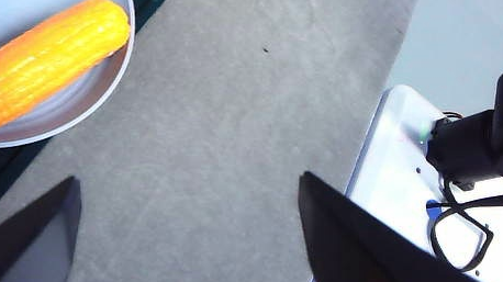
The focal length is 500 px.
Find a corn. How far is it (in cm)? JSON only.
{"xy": [47, 57], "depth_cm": 32.6}
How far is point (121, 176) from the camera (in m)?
0.364
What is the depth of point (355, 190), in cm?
44.9
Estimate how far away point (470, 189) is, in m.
0.491
